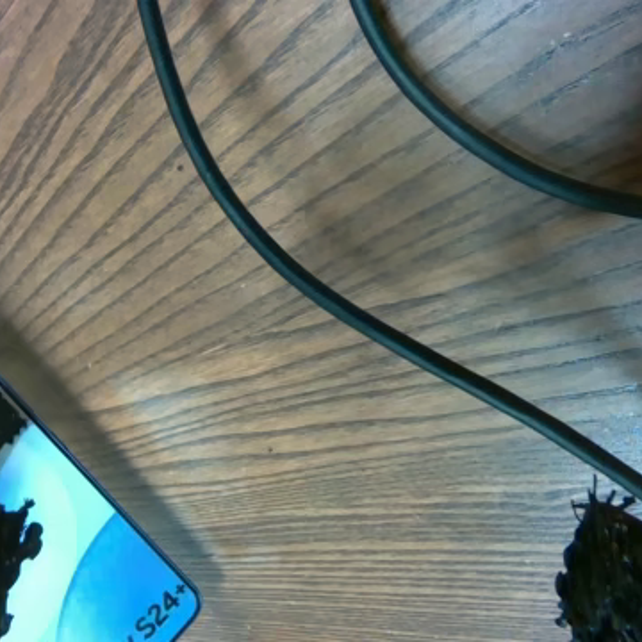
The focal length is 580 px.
would 0.16 m of forward travel leave the gripper short of the phone at 100,589 -> No
Self-check: in my camera frame, up or down to aim at the phone at 100,589? -> In the picture, down.
If I wanted my jaws lined up with the phone at 100,589, how far would I slide sideways? -> That's 0.079 m left.
